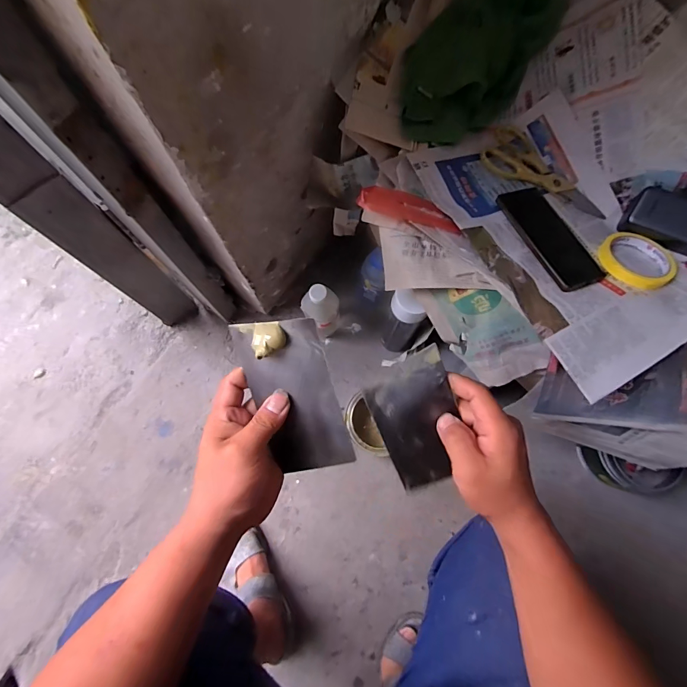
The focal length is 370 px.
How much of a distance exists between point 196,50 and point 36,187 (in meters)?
0.274

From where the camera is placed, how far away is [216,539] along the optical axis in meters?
0.284

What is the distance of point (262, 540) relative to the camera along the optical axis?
2.387ft

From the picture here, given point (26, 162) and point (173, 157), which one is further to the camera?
point (26, 162)

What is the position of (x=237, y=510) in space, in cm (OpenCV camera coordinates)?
(-8.0, 12.6, 28.1)

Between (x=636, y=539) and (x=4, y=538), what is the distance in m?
1.296

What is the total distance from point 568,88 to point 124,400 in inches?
38.59

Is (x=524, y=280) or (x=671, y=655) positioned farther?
(x=671, y=655)

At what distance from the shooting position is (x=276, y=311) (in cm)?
85.0

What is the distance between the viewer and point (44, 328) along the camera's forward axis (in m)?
0.925

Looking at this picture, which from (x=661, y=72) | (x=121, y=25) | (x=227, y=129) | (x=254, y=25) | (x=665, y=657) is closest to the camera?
(x=121, y=25)

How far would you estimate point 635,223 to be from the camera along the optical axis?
0.507m

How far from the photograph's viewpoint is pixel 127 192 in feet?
1.488

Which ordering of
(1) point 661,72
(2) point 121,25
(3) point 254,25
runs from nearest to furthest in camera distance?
(2) point 121,25, (3) point 254,25, (1) point 661,72

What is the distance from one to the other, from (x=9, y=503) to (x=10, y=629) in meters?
0.226

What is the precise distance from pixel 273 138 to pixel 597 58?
1.469 ft

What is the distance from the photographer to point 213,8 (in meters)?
0.325

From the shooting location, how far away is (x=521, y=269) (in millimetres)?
461

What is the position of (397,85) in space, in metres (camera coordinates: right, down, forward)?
(0.078, -0.372, 0.538)

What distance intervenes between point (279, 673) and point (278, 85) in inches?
36.64

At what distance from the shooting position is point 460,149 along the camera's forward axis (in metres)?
0.535

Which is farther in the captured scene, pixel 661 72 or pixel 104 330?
pixel 104 330

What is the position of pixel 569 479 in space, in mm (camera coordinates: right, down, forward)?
(471, 284, 778)
